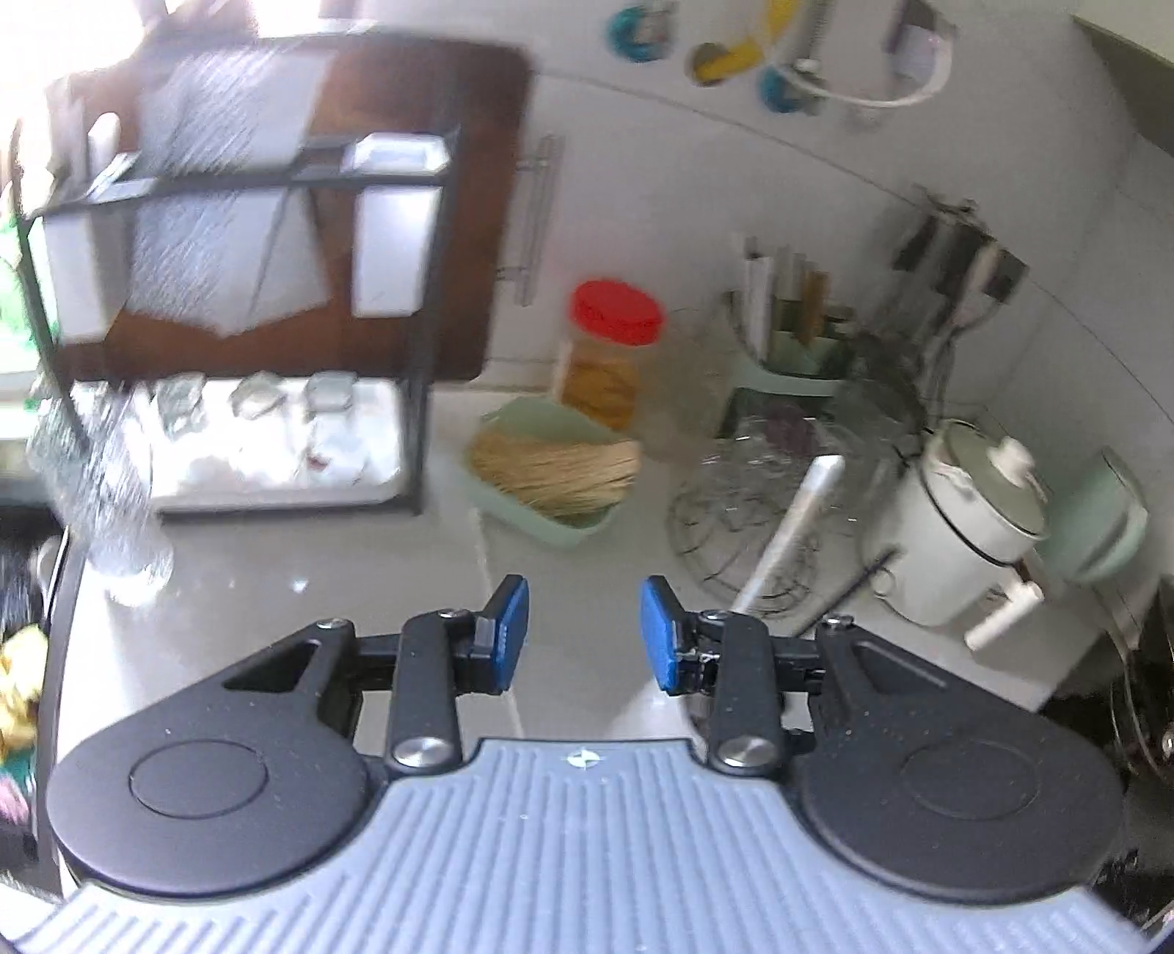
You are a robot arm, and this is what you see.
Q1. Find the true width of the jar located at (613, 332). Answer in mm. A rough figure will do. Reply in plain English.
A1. 80 millimeters

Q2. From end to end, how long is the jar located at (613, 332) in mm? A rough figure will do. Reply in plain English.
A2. Estimated 137 millimeters.

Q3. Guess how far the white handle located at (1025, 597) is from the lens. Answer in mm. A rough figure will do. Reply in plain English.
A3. 443 millimeters, roughly.

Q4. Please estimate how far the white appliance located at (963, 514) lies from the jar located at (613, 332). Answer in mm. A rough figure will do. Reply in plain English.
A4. I get 389 millimeters.

